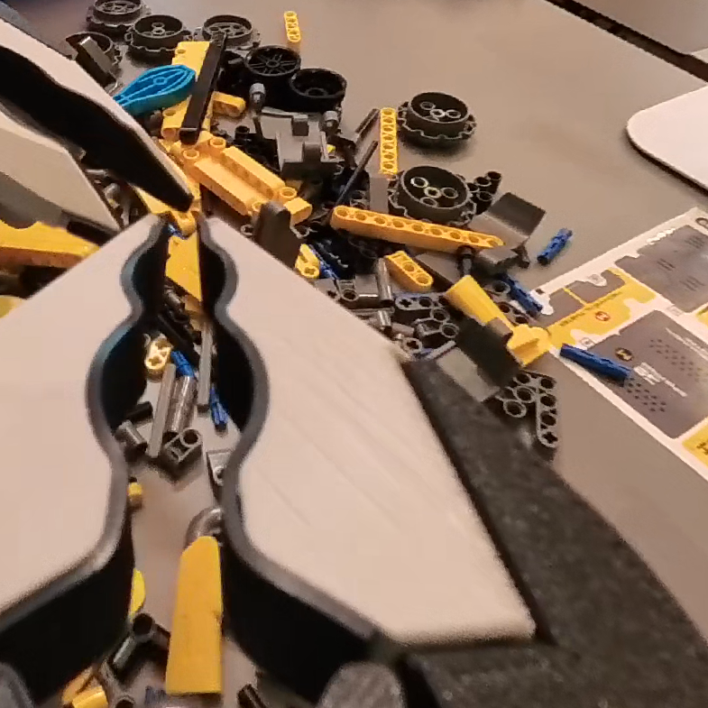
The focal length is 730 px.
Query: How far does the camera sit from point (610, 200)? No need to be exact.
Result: Approximately 15 inches.
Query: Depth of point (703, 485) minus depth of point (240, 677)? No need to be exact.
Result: Point (703, 485) is farther by 3 inches.
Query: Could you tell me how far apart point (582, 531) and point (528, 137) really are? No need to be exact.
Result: About 14 inches.
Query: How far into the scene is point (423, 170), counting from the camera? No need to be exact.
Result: It's 13 inches away.
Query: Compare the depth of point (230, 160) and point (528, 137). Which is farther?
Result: It's point (528, 137).
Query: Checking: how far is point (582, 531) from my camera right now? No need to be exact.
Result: Approximately 3 inches.
